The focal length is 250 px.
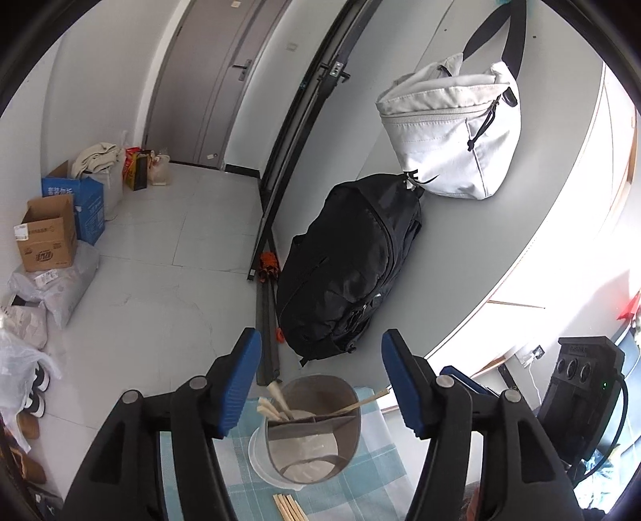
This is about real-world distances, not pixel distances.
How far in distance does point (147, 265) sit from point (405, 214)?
41.73 inches

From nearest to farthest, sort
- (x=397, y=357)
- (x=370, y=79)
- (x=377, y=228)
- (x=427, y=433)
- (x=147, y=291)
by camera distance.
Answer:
(x=427, y=433)
(x=397, y=357)
(x=377, y=228)
(x=370, y=79)
(x=147, y=291)

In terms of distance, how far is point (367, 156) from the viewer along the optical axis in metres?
0.681

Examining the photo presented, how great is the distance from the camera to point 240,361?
0.299ft

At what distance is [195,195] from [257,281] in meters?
0.904

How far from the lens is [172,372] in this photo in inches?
26.01

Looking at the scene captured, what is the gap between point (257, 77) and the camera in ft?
5.086

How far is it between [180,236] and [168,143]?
1287 millimetres

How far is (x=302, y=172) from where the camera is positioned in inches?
44.53

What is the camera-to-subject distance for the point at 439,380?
78 mm

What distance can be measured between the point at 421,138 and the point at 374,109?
1.729 feet

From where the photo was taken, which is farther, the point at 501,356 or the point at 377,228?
the point at 501,356

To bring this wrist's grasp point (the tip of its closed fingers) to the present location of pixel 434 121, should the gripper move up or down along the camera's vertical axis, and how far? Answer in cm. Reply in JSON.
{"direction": "up", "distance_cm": 22.5}

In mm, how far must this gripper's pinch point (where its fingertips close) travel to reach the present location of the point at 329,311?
364

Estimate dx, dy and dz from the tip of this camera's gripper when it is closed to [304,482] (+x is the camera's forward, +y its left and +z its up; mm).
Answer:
(63, 16, -188)

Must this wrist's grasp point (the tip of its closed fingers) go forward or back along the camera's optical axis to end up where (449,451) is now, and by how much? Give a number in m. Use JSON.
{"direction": "back", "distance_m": 0.082}

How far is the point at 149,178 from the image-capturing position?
4.422 ft

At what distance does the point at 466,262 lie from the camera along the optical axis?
1.212ft

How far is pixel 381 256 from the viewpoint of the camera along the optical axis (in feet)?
1.348

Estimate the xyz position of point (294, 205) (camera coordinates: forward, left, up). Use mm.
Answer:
(1183, 126, 334)

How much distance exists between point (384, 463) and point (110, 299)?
103.4cm

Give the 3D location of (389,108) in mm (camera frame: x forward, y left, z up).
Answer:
(271, -94, 223)

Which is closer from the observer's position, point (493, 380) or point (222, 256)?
point (222, 256)

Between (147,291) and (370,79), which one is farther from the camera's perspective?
(147,291)

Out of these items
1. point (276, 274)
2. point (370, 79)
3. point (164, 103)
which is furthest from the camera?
point (164, 103)

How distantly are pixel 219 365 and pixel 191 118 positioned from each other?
2339mm

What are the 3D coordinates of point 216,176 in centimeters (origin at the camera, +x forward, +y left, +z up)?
(190.5, 89.7, 85.1)
